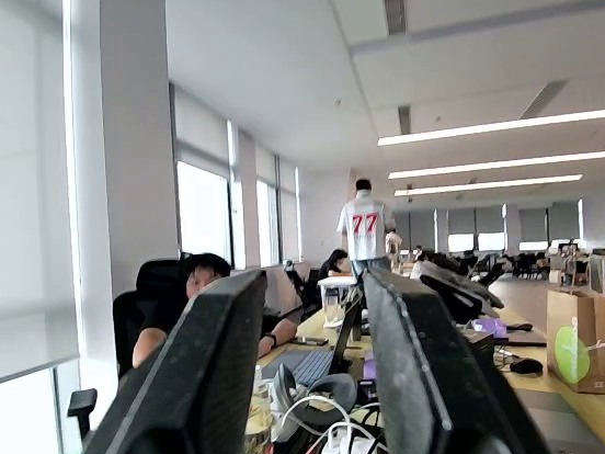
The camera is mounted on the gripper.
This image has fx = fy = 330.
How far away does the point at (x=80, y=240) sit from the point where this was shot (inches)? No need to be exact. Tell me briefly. The estimated depth of the point at (x=80, y=240) from the camera is 65 inches.
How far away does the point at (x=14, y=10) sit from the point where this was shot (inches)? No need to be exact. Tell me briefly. The estimated depth of the point at (x=14, y=10) from the camera is 61 inches.
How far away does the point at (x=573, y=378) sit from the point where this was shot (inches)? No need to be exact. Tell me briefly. The estimated depth of the point at (x=573, y=378) from the camera is 35 inches.
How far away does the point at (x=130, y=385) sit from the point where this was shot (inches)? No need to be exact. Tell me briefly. The estimated depth of the point at (x=130, y=385) from the camera is 2 inches.
